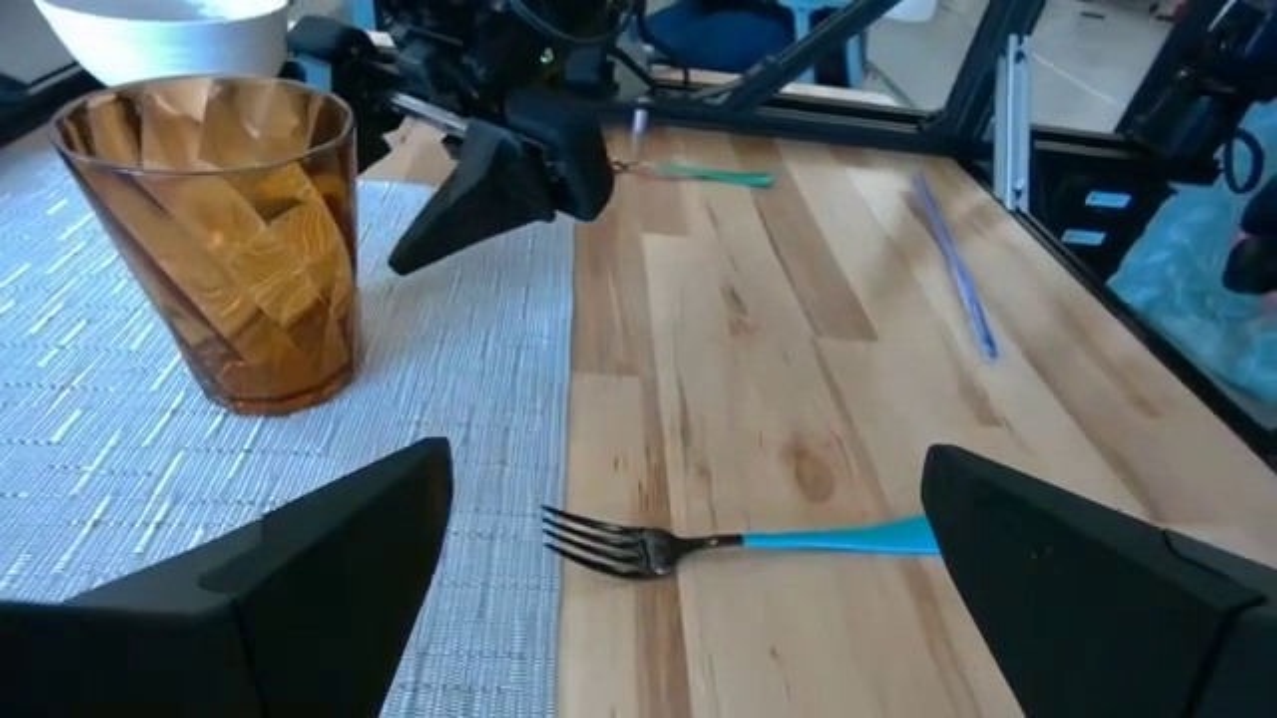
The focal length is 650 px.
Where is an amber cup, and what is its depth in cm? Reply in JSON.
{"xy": [188, 202], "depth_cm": 20.2}
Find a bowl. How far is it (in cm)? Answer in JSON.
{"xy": [134, 40], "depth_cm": 41.4}
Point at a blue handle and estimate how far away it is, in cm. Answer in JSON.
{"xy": [898, 537], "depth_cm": 26.4}
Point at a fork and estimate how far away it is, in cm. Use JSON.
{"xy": [627, 551], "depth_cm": 24.2}
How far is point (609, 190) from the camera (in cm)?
31.0
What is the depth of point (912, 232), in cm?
49.4
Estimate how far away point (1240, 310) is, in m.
2.02
